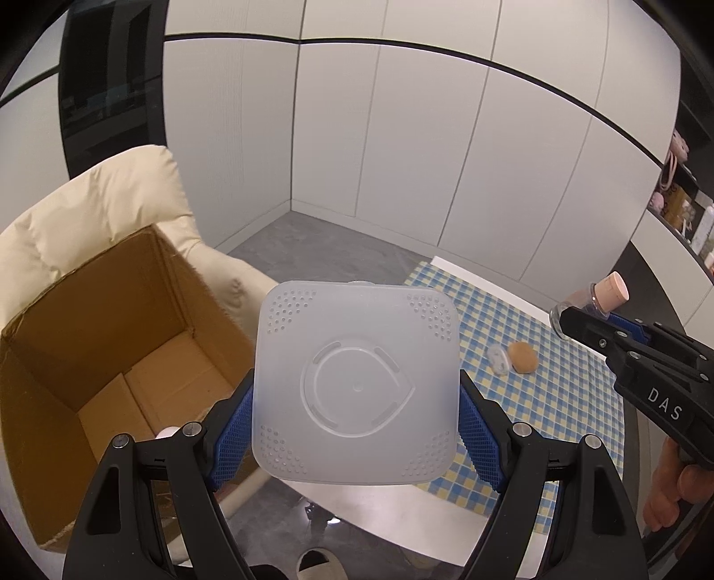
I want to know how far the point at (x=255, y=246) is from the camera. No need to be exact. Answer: Around 131 cm
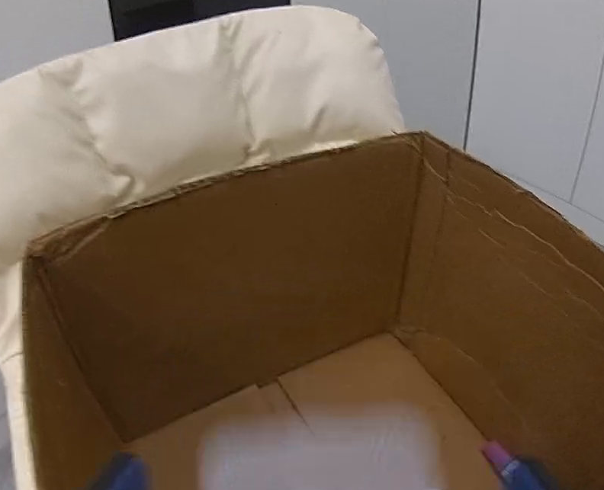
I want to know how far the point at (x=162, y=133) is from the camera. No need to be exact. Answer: Around 45 cm
